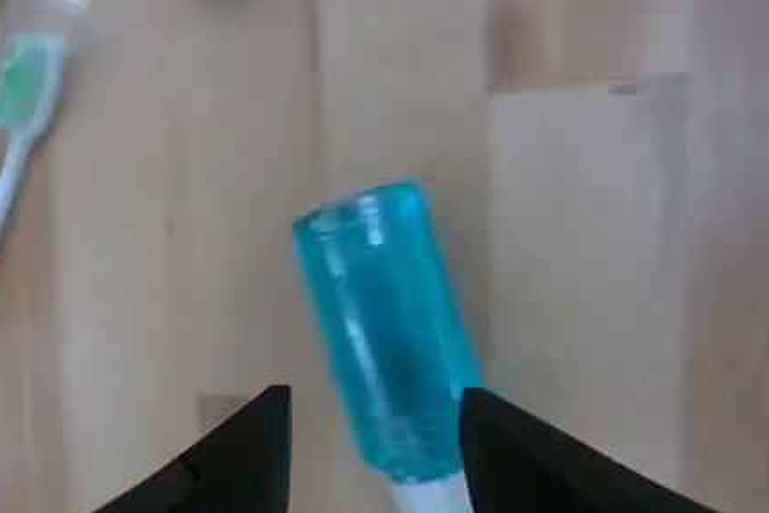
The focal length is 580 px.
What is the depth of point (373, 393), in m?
0.14
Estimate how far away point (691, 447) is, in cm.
13.6
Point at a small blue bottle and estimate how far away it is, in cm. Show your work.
Pixel: (402, 361)
Edge pixels: (344, 396), (472, 355)
Size in pixels = sqrt((472 - 344)^2 + (396 - 355)^2) = 134 px
Actual size ≈ 3.1 cm
Depth = focal length * actual size / size in pixels = 580 * 3.1 / 134 = 13.4 cm
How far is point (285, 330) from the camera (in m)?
0.17
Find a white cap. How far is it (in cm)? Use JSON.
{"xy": [434, 504], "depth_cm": 13.8}
